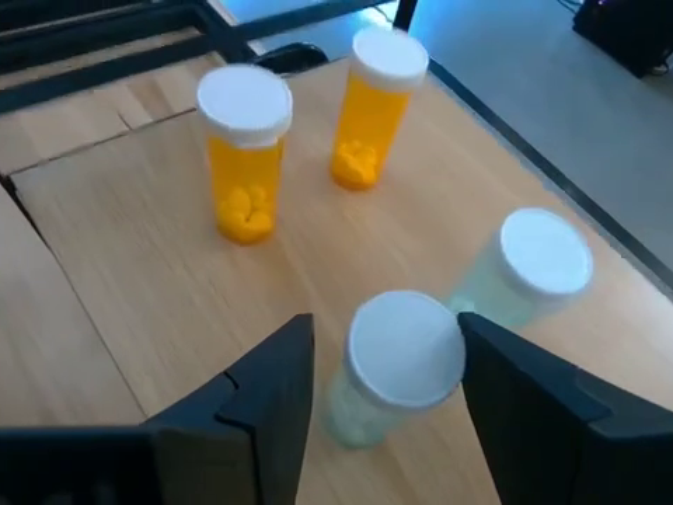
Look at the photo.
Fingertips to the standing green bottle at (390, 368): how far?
Estimated at 2 cm.
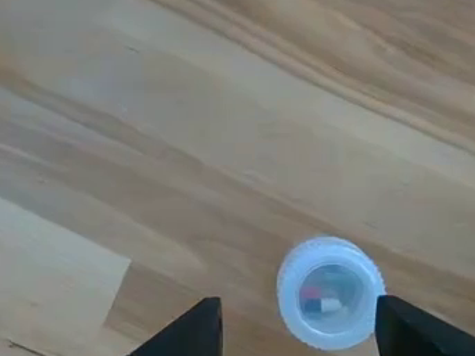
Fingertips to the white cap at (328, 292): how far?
Estimated at 8 cm.
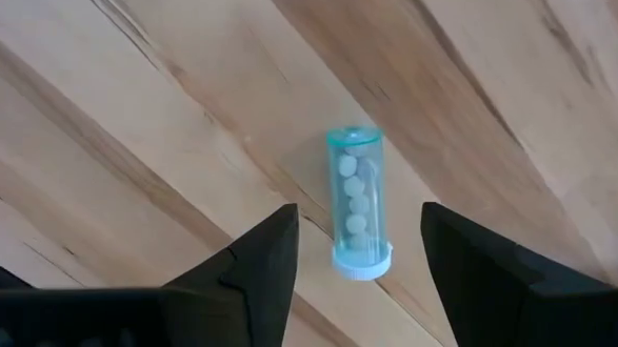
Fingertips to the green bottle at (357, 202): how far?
Estimated at 4 cm.
